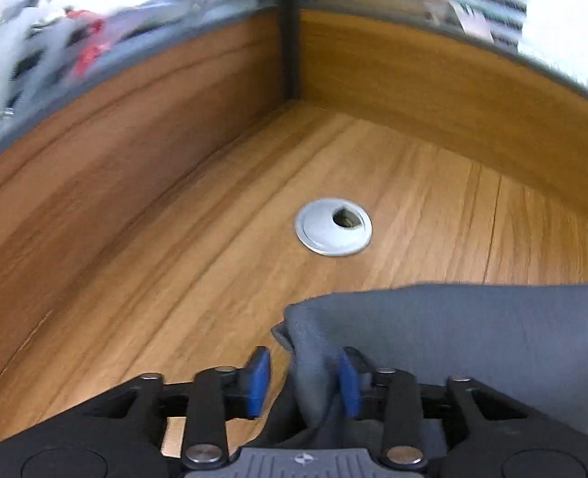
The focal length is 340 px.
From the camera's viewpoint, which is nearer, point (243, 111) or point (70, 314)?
point (70, 314)

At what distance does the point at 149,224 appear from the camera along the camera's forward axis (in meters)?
0.286

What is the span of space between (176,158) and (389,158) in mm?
214

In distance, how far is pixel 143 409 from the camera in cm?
7.1

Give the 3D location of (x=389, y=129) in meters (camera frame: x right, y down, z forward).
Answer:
(0.109, -0.130, 0.378)

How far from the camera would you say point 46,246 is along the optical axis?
222 millimetres

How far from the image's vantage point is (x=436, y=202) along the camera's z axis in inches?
11.59

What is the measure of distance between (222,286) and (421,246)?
0.155 metres

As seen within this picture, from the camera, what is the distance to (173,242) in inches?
10.69

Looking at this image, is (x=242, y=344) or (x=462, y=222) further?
(x=462, y=222)

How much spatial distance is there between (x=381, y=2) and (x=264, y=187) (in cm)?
23.9

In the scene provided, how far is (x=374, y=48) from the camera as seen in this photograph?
32.7 cm

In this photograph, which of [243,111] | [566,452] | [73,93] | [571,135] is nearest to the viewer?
[566,452]

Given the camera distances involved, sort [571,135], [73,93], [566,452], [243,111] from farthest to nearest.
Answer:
[243,111] → [571,135] → [73,93] → [566,452]

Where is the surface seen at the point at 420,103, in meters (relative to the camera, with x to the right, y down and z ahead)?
(0.135, -0.151, 0.337)

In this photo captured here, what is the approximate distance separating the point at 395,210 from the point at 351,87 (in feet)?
0.578

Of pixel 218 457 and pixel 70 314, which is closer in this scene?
pixel 218 457

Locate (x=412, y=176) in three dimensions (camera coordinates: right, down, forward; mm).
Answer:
(115, -62, 320)

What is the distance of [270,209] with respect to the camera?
293 millimetres

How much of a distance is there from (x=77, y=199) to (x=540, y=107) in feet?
1.401

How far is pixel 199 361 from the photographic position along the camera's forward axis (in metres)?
0.203

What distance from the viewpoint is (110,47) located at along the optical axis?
218mm

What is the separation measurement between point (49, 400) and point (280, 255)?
0.681 feet
